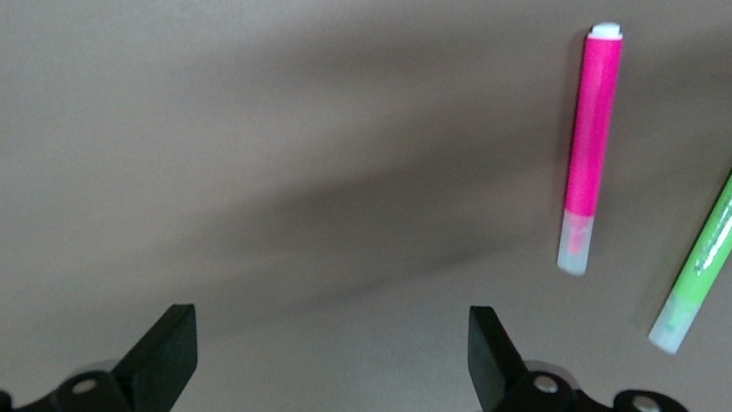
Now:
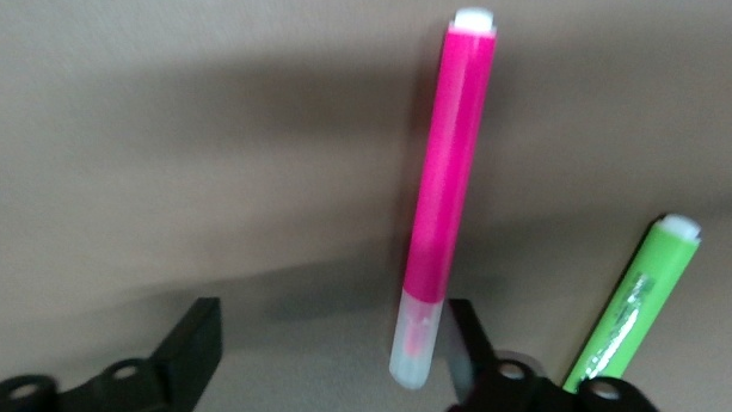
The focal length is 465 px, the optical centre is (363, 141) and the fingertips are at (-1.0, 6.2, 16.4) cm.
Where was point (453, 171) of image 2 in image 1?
[596, 134]
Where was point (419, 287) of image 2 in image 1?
[578, 207]
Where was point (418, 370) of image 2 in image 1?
[580, 263]
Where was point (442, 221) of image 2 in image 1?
[592, 164]
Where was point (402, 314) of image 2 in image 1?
[565, 227]
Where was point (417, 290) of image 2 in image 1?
[576, 209]
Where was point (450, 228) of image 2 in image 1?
[598, 167]
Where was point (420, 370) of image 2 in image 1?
[581, 263]
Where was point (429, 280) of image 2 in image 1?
[585, 201]
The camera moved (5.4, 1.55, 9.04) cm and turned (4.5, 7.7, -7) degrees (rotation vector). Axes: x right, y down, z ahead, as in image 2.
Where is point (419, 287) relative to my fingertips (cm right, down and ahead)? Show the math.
In image 1: (578, 207)
Lens distortion: small
Corrected for the turn = (578, 207) rotated by (-4.5, -7.7, 7) degrees = (498, 262)
Shift in x = 498 - 419 = 79 px
Pixels from centre = 498 - 363 = 135 px
Depth = (focal length * move right - pixels from centre * move ahead) / shift = (465 * 5.4 - 135 * 9.04) / 79 = (2511 - 1220.4) / 79 = 1290.6 / 79 = 16.3 cm
Right of the camera = (x - centre x) * depth / focal length = (419 - 363) * 16.3 / 465 = 2.0 cm
Down from the camera = (y - centre y) * depth / focal length = (287 - 141) * 16.3 / 465 = 5.1 cm
From the fingertips = (right, down, depth) - fingertips = (2.0, 5.1, 16.3) - (-1.0, 6.2, 16.4) = (3.0, -1.1, -0.1) cm
Between the fingers? maybe
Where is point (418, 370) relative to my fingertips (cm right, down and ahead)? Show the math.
In image 1: (580, 263)
Lens distortion: small
Corrected for the turn = (580, 263) rotated by (-4.5, -7.7, 7) degrees = (495, 317)
Shift in x = 495 - 418 = 77 px
Pixels from centre = 495 - 363 = 132 px
Depth = (focal length * move right - pixels from centre * move ahead) / shift = (465 * 5.4 - 132 * 9.04) / 77 = (2511 - 1193.28) / 77 = 1317.72 / 77 = 17.1 cm
Right of the camera = (x - centre x) * depth / focal length = (418 - 363) * 17.1 / 465 = 2.0 cm
Down from the camera = (y - centre y) * depth / focal length = (370 - 141) * 17.1 / 465 = 8.4 cm
From the fingertips = (right, down, depth) - fingertips = (2.0, 8.4, 17.1) - (-1.0, 6.2, 16.4) = (3.0, 2.2, 0.7) cm
Between the fingers? no
